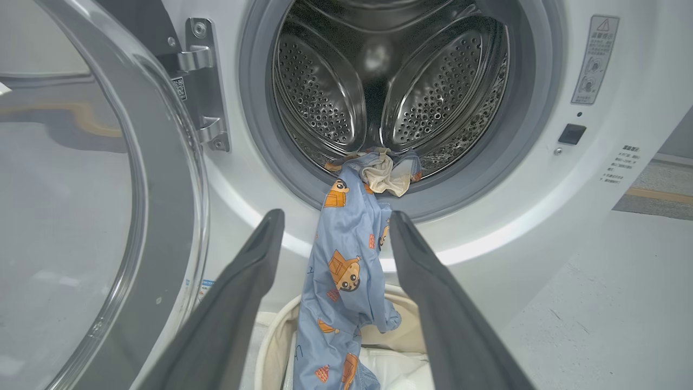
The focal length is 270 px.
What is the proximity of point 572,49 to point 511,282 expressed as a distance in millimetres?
336

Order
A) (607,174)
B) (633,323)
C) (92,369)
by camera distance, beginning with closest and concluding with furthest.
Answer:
(92,369) < (607,174) < (633,323)

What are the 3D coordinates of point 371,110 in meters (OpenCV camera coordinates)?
(0.067, -0.192, 0.660)

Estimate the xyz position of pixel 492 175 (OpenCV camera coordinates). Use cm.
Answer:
(18.5, -1.6, 33.1)

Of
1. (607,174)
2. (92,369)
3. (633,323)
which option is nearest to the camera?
(92,369)

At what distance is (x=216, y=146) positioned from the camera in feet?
1.092

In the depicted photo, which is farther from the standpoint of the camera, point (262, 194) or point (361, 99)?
point (361, 99)

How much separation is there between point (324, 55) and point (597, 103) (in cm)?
49.8

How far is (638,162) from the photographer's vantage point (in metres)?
0.286

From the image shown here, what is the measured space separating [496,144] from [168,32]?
361 mm

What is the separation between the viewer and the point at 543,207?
341 millimetres

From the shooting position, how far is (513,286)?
42.4 centimetres

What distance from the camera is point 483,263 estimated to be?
1.296ft

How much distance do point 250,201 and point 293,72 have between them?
0.379 metres

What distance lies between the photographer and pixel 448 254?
40.6 centimetres

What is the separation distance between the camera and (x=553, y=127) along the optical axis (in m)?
0.289

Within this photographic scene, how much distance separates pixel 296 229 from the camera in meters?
0.411

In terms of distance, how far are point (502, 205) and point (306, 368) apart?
34.3 centimetres

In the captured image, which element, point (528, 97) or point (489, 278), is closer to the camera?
point (528, 97)

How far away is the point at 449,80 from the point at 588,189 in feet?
1.291

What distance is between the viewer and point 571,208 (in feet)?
1.072

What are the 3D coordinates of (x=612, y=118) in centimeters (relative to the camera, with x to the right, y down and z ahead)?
(28.4, -7.4, 27.0)

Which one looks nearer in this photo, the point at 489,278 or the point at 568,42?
the point at 568,42
